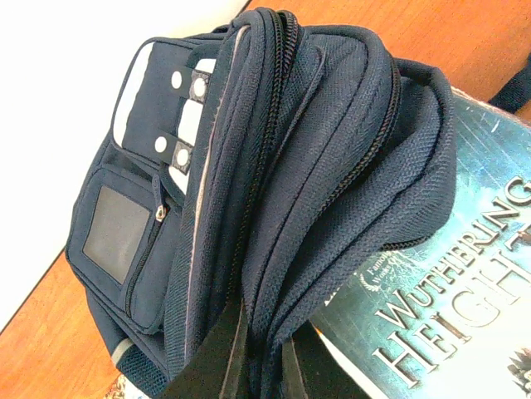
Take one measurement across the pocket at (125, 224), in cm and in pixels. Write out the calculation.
Real span ≈ 13.8 cm
Opposite edges: (109, 307), (135, 174)
Span in the image = sqrt((135 - 109)^2 + (307 - 174)^2) = 136 px
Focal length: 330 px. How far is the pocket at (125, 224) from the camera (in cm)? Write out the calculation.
Depth = focal length * real span / span in the image = 330 * 13.8 / 136 = 33.5 cm
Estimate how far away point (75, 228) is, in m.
0.357
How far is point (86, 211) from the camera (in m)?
0.352
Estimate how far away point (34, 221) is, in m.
0.463
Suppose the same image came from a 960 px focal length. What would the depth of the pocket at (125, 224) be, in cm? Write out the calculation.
Depth = focal length * real span / span in the image = 960 * 13.8 / 136 = 97.4 cm
